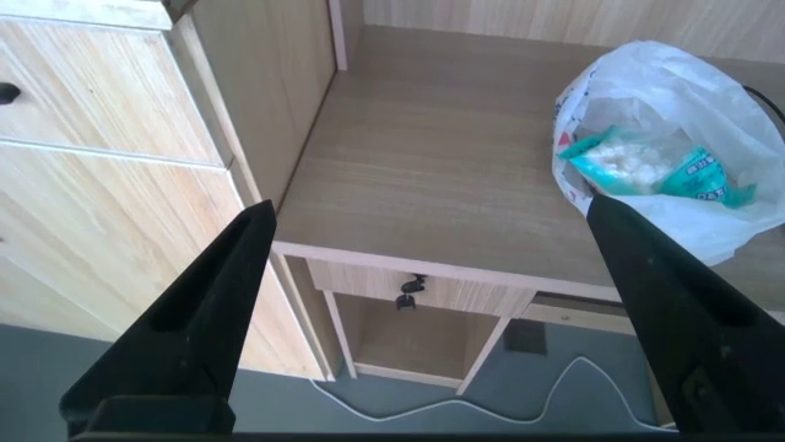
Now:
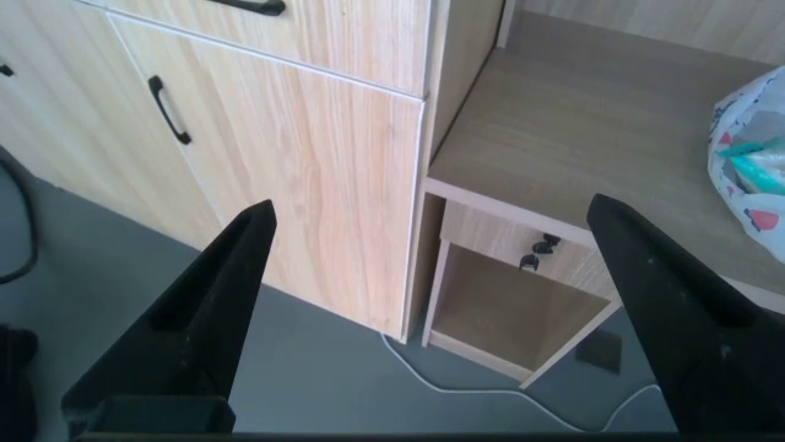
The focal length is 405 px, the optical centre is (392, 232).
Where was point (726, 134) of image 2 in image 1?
[564, 133]
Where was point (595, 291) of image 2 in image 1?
[482, 310]
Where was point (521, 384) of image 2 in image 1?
[458, 391]
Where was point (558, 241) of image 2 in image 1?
[425, 278]
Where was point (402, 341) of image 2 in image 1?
[331, 379]
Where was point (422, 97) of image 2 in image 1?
[224, 165]
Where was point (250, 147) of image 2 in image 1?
[73, 237]
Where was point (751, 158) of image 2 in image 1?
[588, 158]
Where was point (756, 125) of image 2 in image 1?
[595, 113]
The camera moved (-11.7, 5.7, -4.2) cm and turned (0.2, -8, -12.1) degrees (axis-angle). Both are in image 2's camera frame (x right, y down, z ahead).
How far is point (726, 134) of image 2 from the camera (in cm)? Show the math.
In image 1: (564, 133)
Lens distortion: small
Corrected for the turn = (564, 133) rotated by (-0.2, 8, 12.1) degrees = (654, 174)
Disparity in x = 654 − 726 = -72 px
Pixels from centre = 654 − 392 = 262 px
Depth = (focal length × move right − pixels from centre × move ahead) / disparity = (405 × (-11.7) − 262 × (-4.2)) / (-72) = (-4738.5 − (-1100.4)) / (-72) = -3638.1 / (-72) = 50.5 cm
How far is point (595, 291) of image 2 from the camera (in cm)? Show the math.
In image 1: (482, 310)
Lens distortion: small
Corrected for the turn = (482, 310) rotated by (-0.2, 8, 12.1) degrees = (524, 338)
Disparity in x = 524 − 595 = -71 px
Pixels from centre = 524 − 392 = 132 px
Depth = (focal length × move right − pixels from centre × move ahead) / disparity = (405 × (-11.7) − 132 × (-4.2)) / (-71) = (-4738.5 − (-554.4)) / (-71) = -4184.1 / (-71) = 58.9 cm
